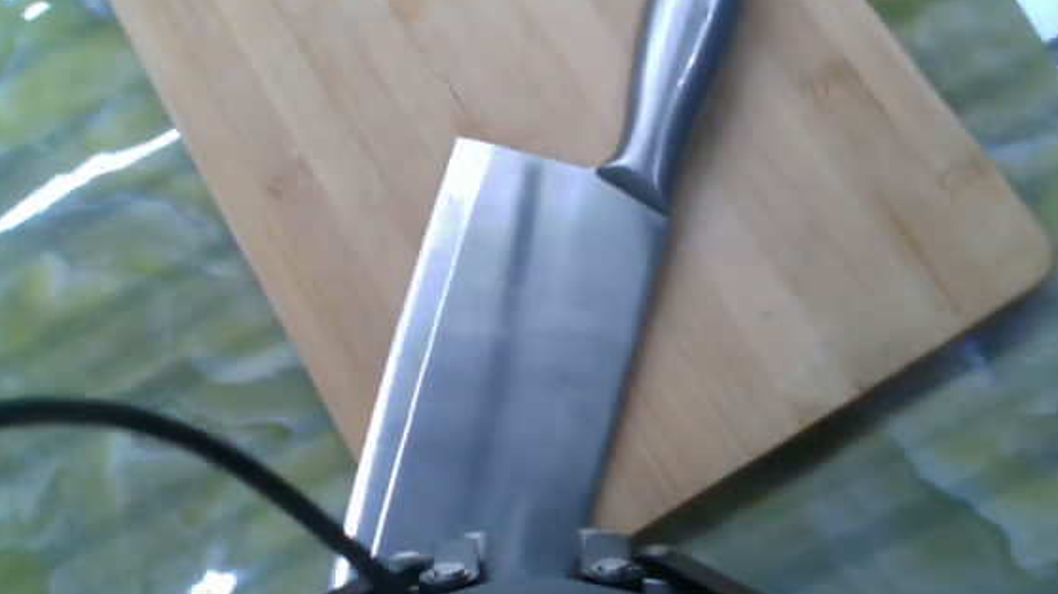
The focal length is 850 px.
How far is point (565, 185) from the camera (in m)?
0.295
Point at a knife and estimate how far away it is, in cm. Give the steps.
Position in the image: (488, 441)
Endpoints: (429, 227), (647, 291)
Span in pixels = √((647 − 429)² + (291 − 227)²) = 227 px
Actual span ≈ 8.2 cm
Distance from the camera = focal length × actual span ÷ span in pixels = 850 × 8.2 ÷ 227 = 30.7 cm
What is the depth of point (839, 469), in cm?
29.2
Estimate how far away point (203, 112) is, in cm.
33.1
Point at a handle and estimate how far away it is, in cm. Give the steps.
Position in the image: (689, 25)
Endpoints: (631, 74), (706, 96)
Span in pixels = √((706 − 631)² + (96 − 74)²) = 78 px
Actual span ≈ 2.7 cm
Distance from the camera = focal length × actual span ÷ span in pixels = 850 × 2.7 ÷ 78 = 29.4 cm
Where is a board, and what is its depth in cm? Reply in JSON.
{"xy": [857, 240], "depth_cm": 28.6}
